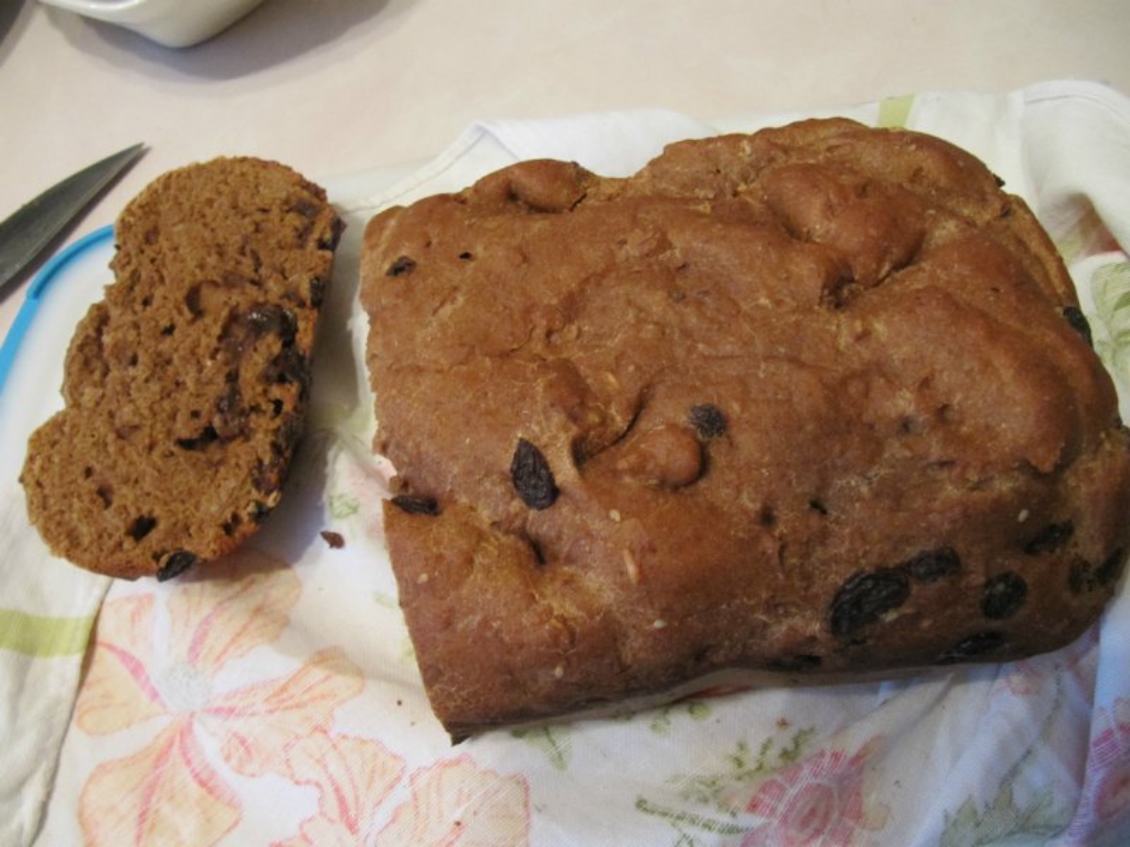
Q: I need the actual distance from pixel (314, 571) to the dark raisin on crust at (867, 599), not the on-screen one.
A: Roughly 146 mm in a straight line.
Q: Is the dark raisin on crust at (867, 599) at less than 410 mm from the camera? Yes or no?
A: yes
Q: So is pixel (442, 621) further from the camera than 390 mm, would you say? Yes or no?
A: no
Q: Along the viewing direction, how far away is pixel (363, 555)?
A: 323 mm or so.
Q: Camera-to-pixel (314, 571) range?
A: 326 mm or so.
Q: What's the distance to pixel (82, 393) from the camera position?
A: It's 331 mm away.
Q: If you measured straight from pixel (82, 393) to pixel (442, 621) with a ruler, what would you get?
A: It comes to 135 mm.
